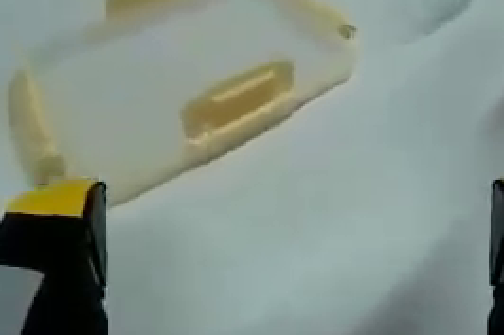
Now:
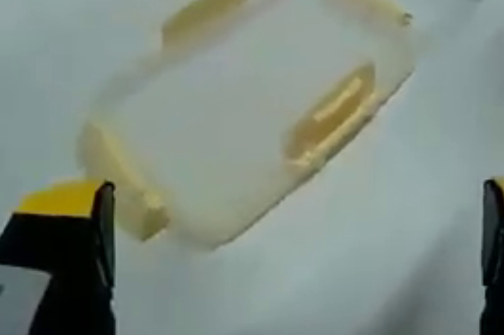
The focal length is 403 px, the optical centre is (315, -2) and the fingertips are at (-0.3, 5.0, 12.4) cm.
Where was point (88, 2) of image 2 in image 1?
out of view
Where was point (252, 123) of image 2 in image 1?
[168, 101]
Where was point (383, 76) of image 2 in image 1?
[307, 78]
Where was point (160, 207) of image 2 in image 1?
[58, 155]
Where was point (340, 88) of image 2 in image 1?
[247, 76]
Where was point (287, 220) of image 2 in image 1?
[175, 196]
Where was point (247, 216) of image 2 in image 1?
[138, 184]
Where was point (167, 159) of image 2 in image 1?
[81, 118]
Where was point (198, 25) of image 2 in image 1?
[142, 3]
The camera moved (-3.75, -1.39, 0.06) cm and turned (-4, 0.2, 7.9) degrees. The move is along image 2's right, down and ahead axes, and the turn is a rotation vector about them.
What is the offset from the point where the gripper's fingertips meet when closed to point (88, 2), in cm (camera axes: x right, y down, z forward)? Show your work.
Match in image 1: out of view, so can't triangulate
Estimated depth: about 26.4 cm
Right of the camera: about -16.8 cm
Down from the camera: about 0.3 cm
Offset = (right, down, depth) - fingertips = (-16.8, 0.3, 26.4) - (-0.3, 5.0, 12.4) = (-16.5, -4.7, 14.0) cm
Between the fingers? no
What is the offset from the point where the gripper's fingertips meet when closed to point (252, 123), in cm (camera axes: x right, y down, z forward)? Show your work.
Match in image 1: (168, 101)
Lens distortion: too large to triangulate
Estimated depth: about 19.7 cm
Right of the camera: about -3.2 cm
Down from the camera: about 6.4 cm
Offset = (right, down, depth) - fingertips = (-3.2, 6.4, 19.7) - (-0.3, 5.0, 12.4) = (-2.9, 1.4, 7.3) cm
Between the fingers? no
